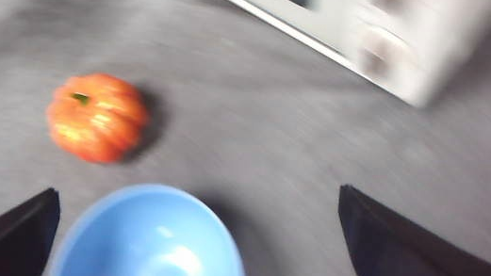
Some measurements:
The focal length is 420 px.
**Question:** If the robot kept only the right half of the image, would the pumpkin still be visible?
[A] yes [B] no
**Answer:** [B]

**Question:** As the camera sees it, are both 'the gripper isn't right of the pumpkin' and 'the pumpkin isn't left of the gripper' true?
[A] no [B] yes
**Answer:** [A]

